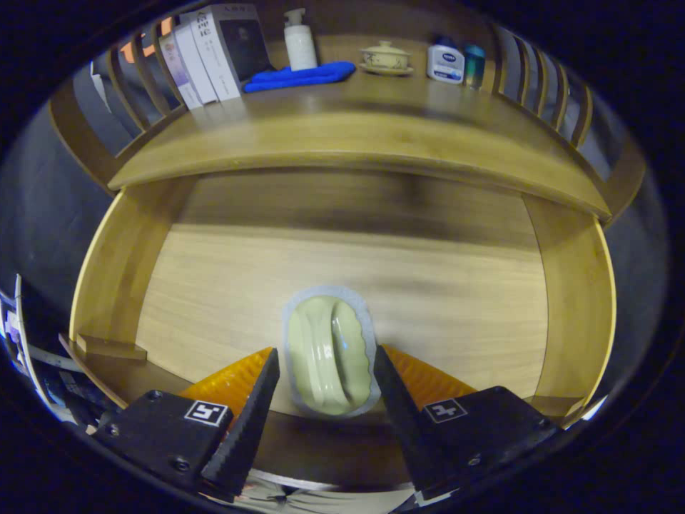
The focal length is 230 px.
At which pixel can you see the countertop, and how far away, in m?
[357, 135], 0.129 m

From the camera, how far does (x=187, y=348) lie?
0.585 feet

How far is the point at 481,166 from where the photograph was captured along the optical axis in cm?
11.3

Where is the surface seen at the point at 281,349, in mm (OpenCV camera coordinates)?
(-53, 94, 182)

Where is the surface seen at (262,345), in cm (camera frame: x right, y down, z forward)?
(-7.1, 9.2, 18.3)

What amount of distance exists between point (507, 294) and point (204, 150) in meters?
0.32

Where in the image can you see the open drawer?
[108,285]

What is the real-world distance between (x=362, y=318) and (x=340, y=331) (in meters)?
0.04

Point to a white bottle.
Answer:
[300,41]

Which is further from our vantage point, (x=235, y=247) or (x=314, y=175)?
(x=314, y=175)

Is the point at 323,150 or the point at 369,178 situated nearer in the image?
the point at 323,150

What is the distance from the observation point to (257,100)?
0.19 meters

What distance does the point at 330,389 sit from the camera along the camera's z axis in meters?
0.13

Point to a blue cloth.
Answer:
(299, 76)

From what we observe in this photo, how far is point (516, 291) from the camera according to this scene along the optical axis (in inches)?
7.66

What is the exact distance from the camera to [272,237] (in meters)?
0.24

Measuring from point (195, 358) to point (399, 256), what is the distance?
240 millimetres

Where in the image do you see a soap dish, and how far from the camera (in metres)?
(330, 353), 0.140 metres

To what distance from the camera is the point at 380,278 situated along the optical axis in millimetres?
213

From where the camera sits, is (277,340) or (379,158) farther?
(277,340)

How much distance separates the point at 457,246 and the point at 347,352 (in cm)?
16.8

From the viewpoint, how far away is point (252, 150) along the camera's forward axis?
12.9 cm
